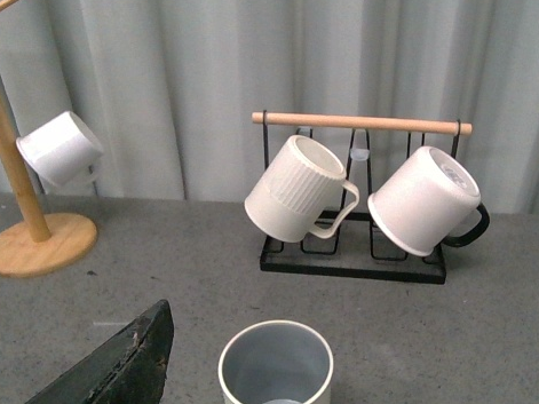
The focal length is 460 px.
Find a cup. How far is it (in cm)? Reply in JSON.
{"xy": [275, 367], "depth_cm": 38.1}
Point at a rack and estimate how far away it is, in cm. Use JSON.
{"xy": [359, 251], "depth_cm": 59.4}
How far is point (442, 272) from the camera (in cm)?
55.4
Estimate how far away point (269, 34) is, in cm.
57.5
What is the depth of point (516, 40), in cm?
59.1
